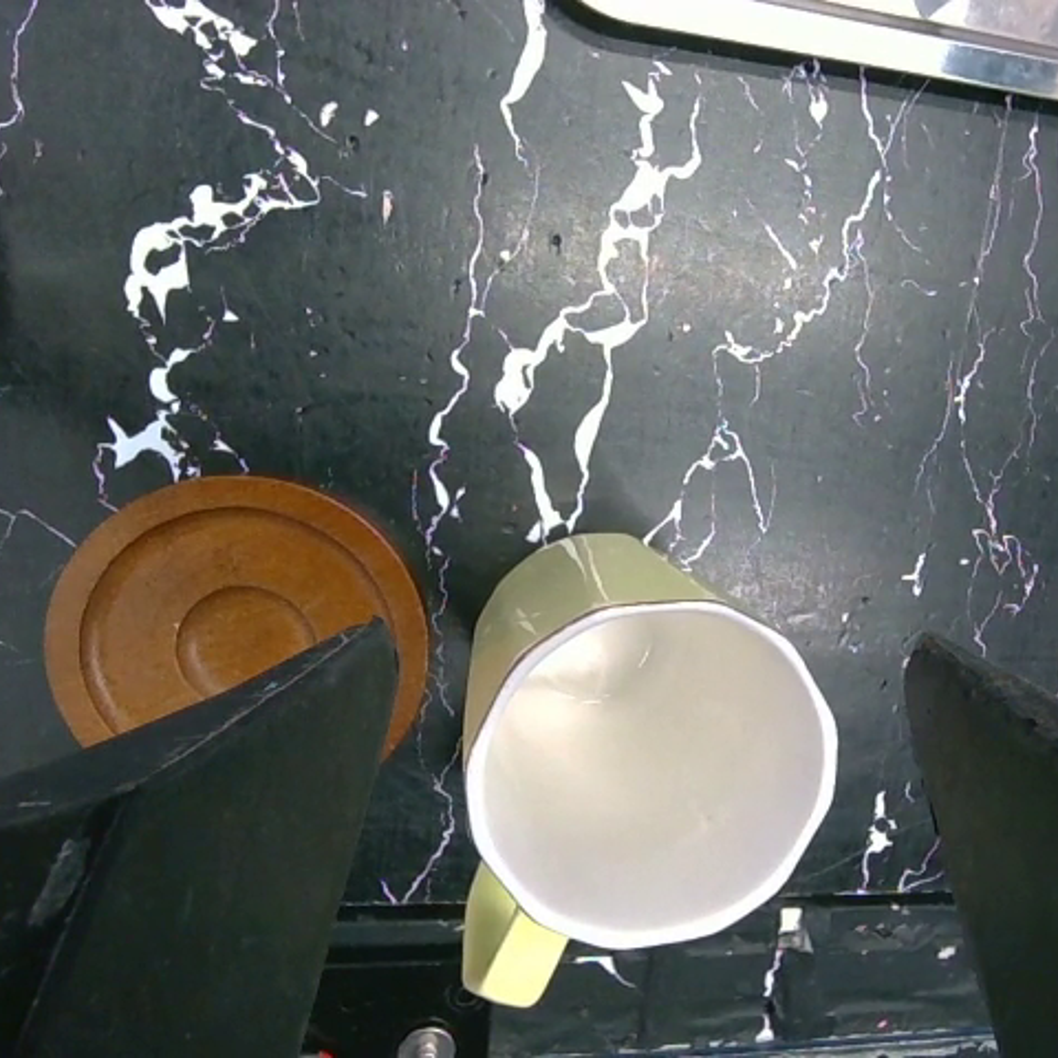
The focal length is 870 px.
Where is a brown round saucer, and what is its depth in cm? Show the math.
Position in the image: (214, 578)
Edge pixels: (52, 607), (425, 617)
Span in the image = √((425 − 52)² + (617 − 607)²) = 373 px
Real span ≈ 10.5 cm
Distance from the camera = focal length × real span / span in the image = 870 × 10.5 / 373 = 24.5 cm
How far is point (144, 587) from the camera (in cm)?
25.3
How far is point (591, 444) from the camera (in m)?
0.283
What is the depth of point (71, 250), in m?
0.239
